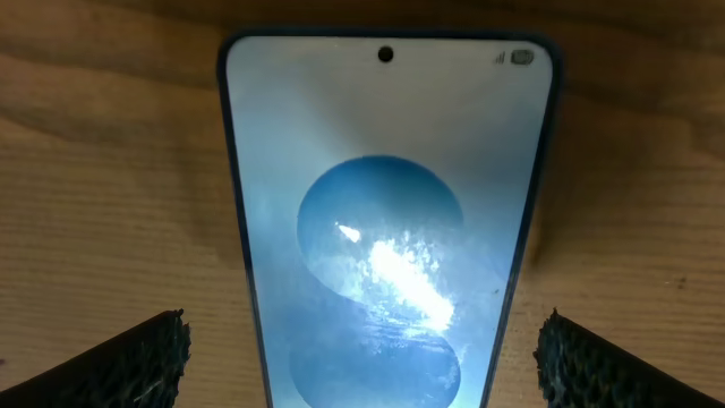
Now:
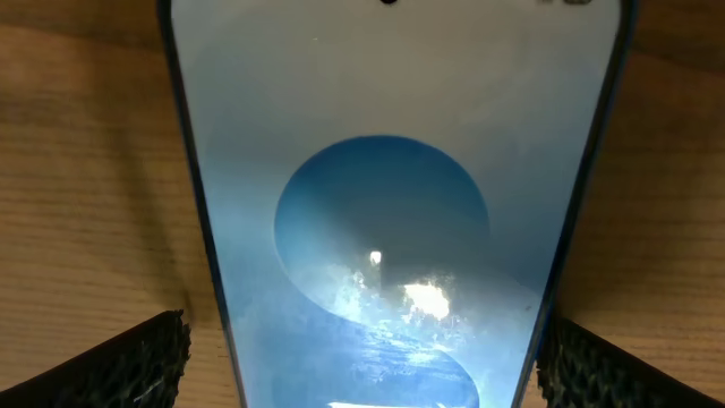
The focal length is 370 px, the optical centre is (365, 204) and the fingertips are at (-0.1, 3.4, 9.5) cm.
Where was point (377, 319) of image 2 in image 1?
[376, 300]
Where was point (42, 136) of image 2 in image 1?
[115, 153]
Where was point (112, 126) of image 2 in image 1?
[172, 146]
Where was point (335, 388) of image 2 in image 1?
[342, 359]
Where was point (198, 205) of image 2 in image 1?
[238, 211]
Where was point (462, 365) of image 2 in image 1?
[446, 339]
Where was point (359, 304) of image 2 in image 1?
[362, 287]
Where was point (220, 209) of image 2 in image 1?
[255, 212]
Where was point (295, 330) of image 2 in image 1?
[309, 308]
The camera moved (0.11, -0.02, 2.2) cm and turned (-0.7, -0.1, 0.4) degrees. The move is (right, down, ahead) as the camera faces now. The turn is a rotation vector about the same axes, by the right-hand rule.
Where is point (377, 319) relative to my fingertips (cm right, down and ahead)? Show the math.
Match in image 1: (376, 300)
Lens distortion: small
With the camera's turn undone = (376, 300) rotated by (0.7, 0.1, -0.4) degrees = (377, 295)
Disparity in y = 295 - 319 = -24 px
Pixels from centre = 295 - 204 = 91 px
Depth = (focal length * move down - pixels from centre * move ahead) / disparity = (370 * (-0.02) - 91 * 2.2) / (-24) = (-7.4 - 200.2) / (-24) = -207.6 / (-24) = 8.7 cm
Right of the camera = (x - centre x) * depth / focal length = (377 - 365) * 8.7 / 370 = 0.3 cm
Down from the camera = (y - centre y) * depth / focal length = (319 - 204) * 8.7 / 370 = 2.7 cm
From the fingertips = (right, down, depth) - fingertips = (0.3, 2.7, 8.7) - (-0.1, 3.4, 9.5) = (0.4, -0.7, -0.8) cm
Between the fingers? maybe
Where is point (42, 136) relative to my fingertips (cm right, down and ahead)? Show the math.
Match in image 1: (115, 153)
Lens distortion: small
With the camera's turn undone = (115, 153) rotated by (0.7, 0.1, -0.4) degrees = (115, 150)
Disparity in x = 115 - 42 = 73 px
Pixels from centre = 115 - 365 = -250 px
Depth = (focal length * move right - pixels from centre * move ahead) / disparity = (370 * 0.11 - (-250) * 2.2) / 73 = (40.7 - (-550)) / 73 = 590.7 / 73 = 8.1 cm
Right of the camera = (x - centre x) * depth / focal length = (42 - 365) * 8.1 / 370 = -7.1 cm
Down from the camera = (y - centre y) * depth / focal length = (136 - 204) * 8.1 / 370 = -1.5 cm
From the fingertips = (right, down, depth) - fingertips = (-7.1, -1.5, 8.1) - (-0.1, 3.4, 9.5) = (-7.0, -4.9, -1.4) cm
Between the fingers? no
